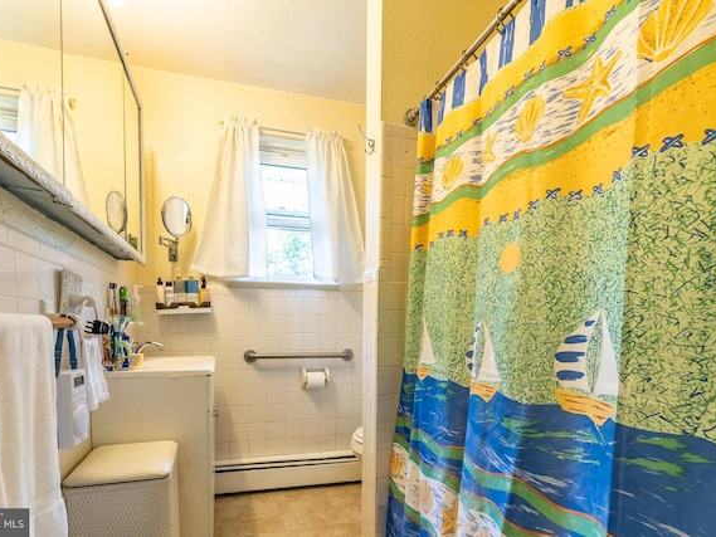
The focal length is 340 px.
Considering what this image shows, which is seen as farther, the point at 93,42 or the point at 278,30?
the point at 278,30

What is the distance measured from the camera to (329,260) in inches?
89.6

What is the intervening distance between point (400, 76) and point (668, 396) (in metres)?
1.29

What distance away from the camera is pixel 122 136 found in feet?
5.40

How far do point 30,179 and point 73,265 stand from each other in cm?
59

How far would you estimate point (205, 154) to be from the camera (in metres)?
2.20

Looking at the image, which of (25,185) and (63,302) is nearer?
(25,185)

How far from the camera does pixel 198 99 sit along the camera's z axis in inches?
86.2

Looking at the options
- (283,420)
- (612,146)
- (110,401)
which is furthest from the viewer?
(283,420)

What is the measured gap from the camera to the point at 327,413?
7.60 ft

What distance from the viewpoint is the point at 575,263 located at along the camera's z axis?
2.34ft

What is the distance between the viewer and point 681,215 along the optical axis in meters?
0.53

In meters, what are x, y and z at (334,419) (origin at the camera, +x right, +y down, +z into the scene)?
(-0.17, 1.03, 2.33)

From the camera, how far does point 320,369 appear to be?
7.57ft

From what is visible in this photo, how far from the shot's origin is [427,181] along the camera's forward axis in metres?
1.25

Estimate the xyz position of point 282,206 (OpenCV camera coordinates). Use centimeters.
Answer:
(-54, -44, 240)

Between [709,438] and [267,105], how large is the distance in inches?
99.8

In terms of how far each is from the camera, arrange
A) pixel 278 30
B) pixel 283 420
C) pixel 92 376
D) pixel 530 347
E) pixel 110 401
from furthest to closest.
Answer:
pixel 283 420
pixel 278 30
pixel 110 401
pixel 92 376
pixel 530 347

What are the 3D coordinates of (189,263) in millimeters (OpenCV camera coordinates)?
(-1092, -33, 2160)

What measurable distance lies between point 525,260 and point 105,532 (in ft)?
4.89

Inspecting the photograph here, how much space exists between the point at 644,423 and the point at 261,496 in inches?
84.2

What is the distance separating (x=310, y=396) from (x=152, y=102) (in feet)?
7.09

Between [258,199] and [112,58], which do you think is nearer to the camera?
[112,58]
